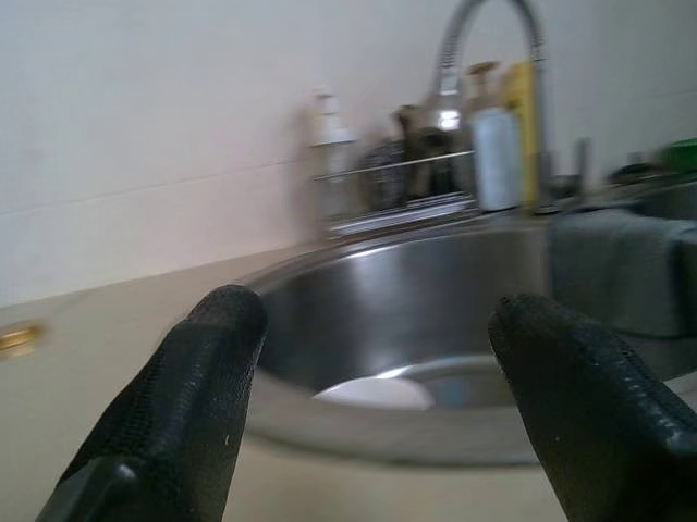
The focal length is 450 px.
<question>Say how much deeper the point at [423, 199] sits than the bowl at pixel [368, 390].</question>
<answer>The point at [423, 199] is farther from the camera than the bowl at pixel [368, 390] by 9.7 centimeters.</answer>
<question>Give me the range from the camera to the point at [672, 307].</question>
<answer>The distance between the lens and the point at [672, 307] is 36.8 centimeters.</answer>
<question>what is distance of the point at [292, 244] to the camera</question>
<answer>The distance between the lens and the point at [292, 244] is 60.0 centimeters.</answer>
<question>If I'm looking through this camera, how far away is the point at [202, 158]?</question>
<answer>The image puts the point at [202, 158] at a depth of 55.7 centimeters.</answer>
